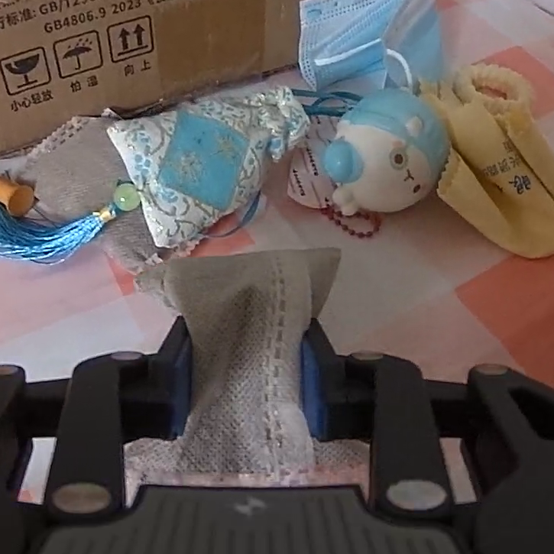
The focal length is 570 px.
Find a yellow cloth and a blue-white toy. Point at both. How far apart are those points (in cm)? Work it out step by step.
Yellow cloth: at (503, 180), depth ≈ 21.8 cm
Blue-white toy: at (384, 160), depth ≈ 20.6 cm
Difference across the image ≈ 5.6 cm
Depth difference = 21.8 - 20.6 = 1.2 cm
Distance = sqrt(difference across the image^2 + depth difference^2) = sqrt(5.6^2 + 1.2^2) = 5.7 cm
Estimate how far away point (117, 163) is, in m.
0.23
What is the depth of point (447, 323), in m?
0.20
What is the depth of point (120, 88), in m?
0.26
